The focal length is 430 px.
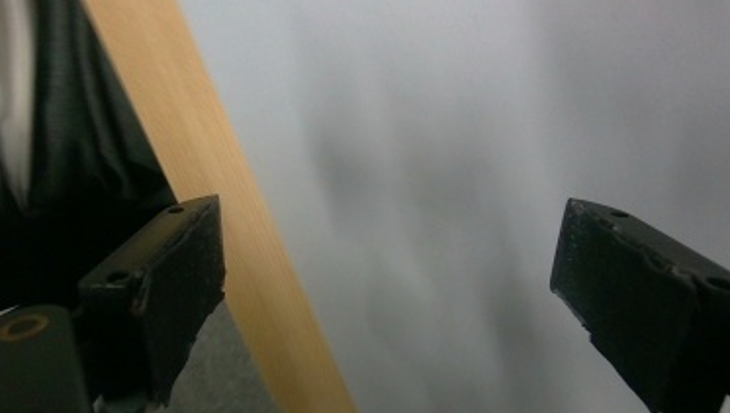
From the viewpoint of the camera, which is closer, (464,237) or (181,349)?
(181,349)

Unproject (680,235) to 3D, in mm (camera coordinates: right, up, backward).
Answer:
(94, -9, -131)

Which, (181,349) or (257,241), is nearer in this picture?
(181,349)

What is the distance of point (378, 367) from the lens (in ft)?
0.532

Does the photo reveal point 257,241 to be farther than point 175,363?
Yes

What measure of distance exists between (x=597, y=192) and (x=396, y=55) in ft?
0.242

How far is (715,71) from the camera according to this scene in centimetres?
11.8

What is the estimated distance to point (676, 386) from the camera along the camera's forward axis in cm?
6.4

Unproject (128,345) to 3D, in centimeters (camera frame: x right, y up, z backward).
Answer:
(-3.7, -2.2, -6.5)

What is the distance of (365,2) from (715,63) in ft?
0.318

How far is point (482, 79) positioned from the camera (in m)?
0.128

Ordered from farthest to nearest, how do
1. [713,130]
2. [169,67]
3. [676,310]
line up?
1. [169,67]
2. [713,130]
3. [676,310]

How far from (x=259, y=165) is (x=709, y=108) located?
135 mm

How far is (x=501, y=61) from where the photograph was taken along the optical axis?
12.5 cm

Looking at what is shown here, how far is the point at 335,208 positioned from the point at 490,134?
0.056m

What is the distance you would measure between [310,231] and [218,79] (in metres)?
0.061

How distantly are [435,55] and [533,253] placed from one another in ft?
0.229

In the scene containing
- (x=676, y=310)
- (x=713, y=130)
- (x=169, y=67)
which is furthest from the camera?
(x=169, y=67)

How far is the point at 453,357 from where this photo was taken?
15.5 cm

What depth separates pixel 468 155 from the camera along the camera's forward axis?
135mm

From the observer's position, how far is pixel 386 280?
0.151 metres

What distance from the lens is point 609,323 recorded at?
0.077 m

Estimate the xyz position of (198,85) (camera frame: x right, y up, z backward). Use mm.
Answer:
(-61, 45, -153)
